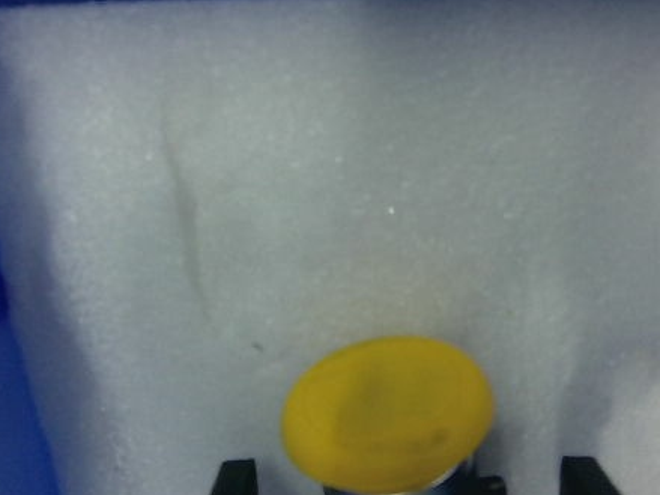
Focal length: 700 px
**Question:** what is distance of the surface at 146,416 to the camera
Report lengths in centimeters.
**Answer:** Maybe 15.5 cm.

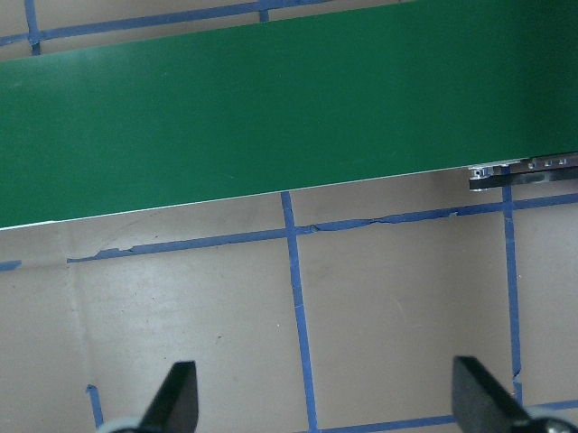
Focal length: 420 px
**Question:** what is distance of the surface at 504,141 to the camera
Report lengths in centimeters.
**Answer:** Maybe 37.3 cm.

